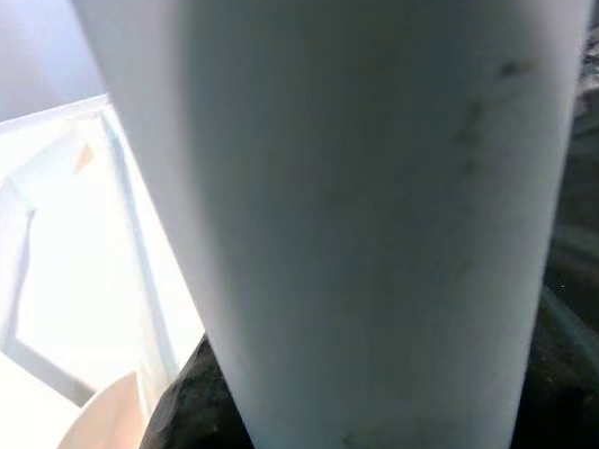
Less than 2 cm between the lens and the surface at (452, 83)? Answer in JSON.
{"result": false}

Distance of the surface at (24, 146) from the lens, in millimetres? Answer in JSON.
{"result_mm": 357}

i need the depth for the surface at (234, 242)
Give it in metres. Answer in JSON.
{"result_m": 0.051}

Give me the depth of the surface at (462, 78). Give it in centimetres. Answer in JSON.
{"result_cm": 4.1}

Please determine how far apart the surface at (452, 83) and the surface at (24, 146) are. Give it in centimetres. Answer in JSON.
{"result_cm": 39.0}

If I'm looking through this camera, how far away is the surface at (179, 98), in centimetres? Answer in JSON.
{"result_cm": 4.6}

